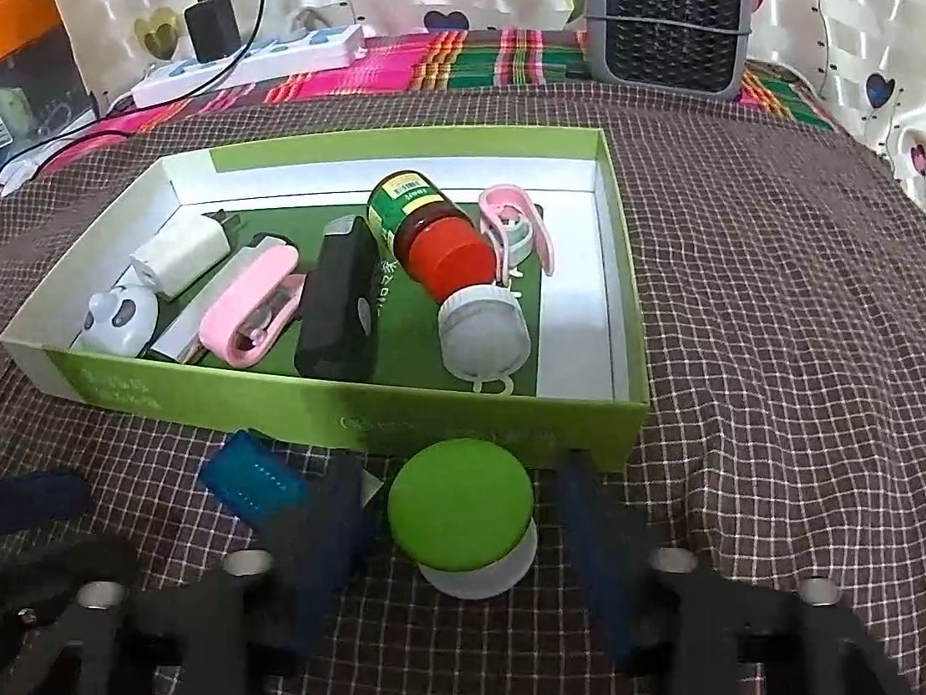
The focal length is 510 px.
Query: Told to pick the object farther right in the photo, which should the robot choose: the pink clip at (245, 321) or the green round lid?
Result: the green round lid
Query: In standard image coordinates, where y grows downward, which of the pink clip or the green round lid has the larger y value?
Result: the green round lid
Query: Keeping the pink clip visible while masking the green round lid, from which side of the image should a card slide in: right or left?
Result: right
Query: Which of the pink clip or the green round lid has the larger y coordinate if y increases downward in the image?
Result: the green round lid
